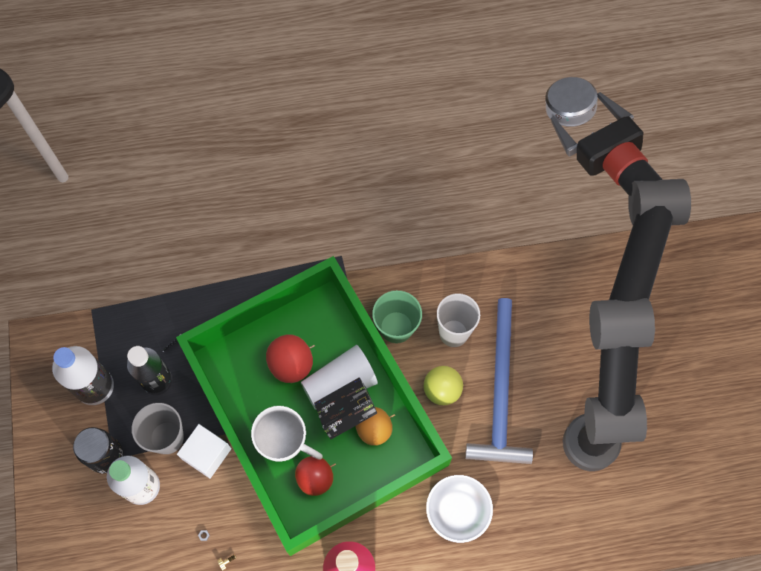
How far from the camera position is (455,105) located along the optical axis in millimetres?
2739

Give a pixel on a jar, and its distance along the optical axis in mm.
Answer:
(96,449), 1619 mm

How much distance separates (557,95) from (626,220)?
1005mm

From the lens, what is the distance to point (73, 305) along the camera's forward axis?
254.1 cm

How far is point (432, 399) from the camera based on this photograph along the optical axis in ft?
5.591

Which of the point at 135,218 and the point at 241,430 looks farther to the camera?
the point at 135,218

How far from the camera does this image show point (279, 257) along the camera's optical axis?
2.588m

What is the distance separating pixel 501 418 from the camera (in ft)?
5.611

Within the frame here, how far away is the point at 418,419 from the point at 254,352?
31.3 centimetres

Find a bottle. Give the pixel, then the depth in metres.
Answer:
[82,375], 1.613 metres

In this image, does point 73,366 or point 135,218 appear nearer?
point 73,366

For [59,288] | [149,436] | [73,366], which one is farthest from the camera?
[59,288]

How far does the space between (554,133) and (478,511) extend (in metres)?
1.329

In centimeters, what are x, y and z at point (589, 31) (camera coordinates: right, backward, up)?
(58.0, -282.1, 70.3)

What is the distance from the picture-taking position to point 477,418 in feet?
5.694

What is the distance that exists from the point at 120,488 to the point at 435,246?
4.050 feet

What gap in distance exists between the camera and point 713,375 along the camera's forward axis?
1.764 metres

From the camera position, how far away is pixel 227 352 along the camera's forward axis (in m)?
1.770

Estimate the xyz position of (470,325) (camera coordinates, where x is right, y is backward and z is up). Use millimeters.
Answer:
(154, -1754, -68)
